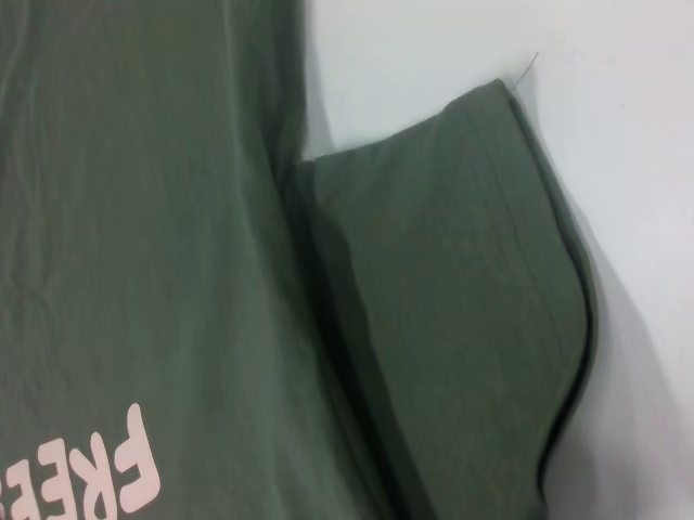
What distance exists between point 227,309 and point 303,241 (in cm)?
5.6

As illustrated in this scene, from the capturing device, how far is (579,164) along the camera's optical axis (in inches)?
7.74

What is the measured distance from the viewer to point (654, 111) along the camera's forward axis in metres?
0.185

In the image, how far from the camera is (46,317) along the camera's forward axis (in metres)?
0.382

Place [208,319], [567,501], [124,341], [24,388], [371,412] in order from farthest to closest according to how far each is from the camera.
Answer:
[24,388] > [124,341] > [208,319] > [371,412] > [567,501]

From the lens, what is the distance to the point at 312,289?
0.819 feet

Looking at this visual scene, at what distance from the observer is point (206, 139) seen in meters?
0.300

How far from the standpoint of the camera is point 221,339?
28.7 centimetres

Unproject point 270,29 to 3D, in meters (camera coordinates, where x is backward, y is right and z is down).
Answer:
(-0.266, -0.033, -0.094)

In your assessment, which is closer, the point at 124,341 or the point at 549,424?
the point at 549,424

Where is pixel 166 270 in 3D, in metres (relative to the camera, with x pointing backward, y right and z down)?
(-0.314, -0.089, 0.004)

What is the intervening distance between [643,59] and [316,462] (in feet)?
0.558

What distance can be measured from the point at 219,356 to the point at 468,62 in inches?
6.28

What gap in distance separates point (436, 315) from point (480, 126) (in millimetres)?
64

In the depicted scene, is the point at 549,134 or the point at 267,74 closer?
the point at 549,134

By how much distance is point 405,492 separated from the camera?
224 millimetres

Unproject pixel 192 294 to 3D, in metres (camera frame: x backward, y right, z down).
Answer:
(-0.301, -0.074, 0.015)

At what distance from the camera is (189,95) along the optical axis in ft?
1.015

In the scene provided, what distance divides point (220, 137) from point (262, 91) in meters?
0.041

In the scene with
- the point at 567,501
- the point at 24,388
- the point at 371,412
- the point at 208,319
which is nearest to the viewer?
the point at 567,501

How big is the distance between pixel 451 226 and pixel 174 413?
0.543ft

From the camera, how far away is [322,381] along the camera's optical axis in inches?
9.15

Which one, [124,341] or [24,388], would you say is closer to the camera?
[124,341]
